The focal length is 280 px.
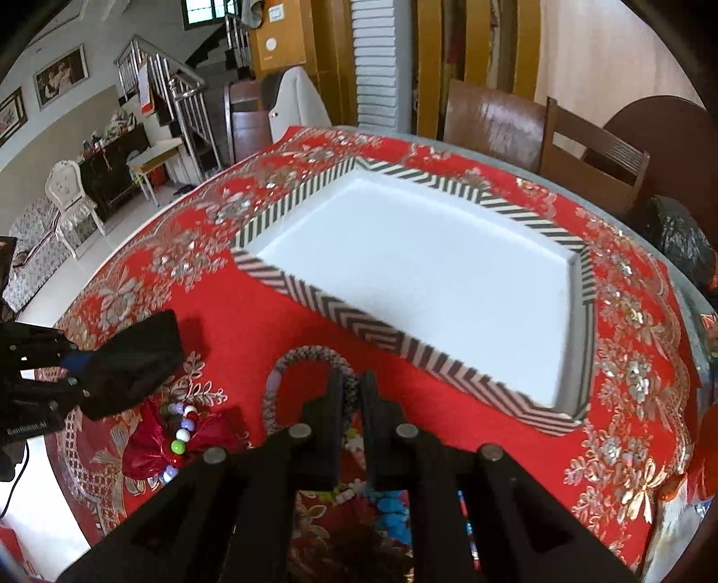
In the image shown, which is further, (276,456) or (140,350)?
(140,350)

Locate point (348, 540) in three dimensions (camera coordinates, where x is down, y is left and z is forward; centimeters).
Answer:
(14.3, -0.1, 12.2)

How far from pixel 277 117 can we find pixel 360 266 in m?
0.901

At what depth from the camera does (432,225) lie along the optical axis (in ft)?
0.951

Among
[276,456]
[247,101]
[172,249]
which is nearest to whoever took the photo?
[276,456]

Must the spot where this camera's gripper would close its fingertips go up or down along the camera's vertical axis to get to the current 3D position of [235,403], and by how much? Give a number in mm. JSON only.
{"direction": "down", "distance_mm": 35}

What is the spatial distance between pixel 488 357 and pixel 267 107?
1.100 metres

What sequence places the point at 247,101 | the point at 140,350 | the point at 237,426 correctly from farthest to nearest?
1. the point at 247,101
2. the point at 237,426
3. the point at 140,350

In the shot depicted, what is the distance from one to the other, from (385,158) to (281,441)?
0.477 metres

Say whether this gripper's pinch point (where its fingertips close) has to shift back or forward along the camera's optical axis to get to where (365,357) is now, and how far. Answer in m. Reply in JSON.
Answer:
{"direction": "forward", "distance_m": 0.072}

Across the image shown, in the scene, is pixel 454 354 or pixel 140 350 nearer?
pixel 140 350

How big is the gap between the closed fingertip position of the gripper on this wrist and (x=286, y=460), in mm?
69

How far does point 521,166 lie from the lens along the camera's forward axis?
686mm

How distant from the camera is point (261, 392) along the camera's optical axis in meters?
0.188

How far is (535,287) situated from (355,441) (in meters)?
0.224

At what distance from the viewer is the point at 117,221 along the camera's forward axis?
2.064 m

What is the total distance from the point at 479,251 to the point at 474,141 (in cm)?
77.1

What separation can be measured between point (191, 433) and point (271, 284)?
14.6 cm

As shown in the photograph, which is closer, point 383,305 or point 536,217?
point 383,305

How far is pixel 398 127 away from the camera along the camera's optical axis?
3.130 ft

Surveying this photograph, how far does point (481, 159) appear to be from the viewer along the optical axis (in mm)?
441

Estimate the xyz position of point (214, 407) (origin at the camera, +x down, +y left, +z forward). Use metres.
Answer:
(0.076, 0.100, 0.181)

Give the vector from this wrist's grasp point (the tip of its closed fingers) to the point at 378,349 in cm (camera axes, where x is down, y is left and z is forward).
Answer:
(-0.5, -2.2, 7.5)

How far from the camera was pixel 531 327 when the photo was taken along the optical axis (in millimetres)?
203

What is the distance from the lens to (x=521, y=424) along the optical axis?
0.156m

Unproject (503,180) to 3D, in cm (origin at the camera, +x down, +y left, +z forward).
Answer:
(-21.5, -26.6, 37.4)

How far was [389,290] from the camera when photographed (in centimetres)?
23.7
